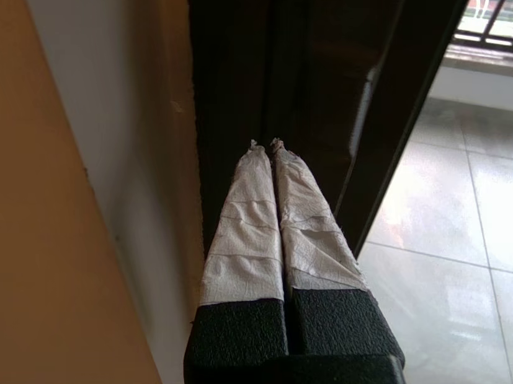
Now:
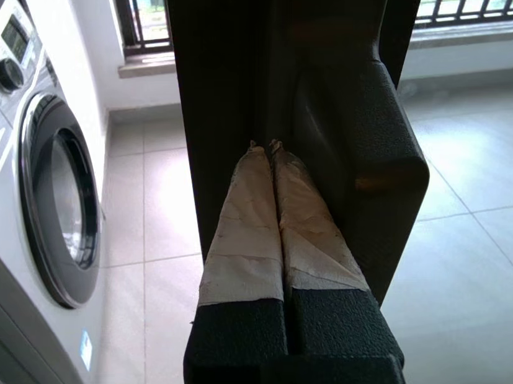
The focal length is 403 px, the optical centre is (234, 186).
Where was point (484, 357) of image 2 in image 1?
out of view
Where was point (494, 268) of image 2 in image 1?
out of view
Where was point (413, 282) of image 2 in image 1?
out of view
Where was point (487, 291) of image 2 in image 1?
out of view
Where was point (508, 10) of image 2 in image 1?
out of view
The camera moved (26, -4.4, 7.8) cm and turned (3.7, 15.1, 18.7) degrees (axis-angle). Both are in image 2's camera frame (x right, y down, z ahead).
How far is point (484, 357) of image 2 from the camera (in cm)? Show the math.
Same point in image 1: out of view, so can't triangulate
Estimated depth ≈ 112.9 cm
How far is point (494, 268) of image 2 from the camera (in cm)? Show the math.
Same point in image 1: out of view, so can't triangulate
Estimated depth ≈ 132.5 cm
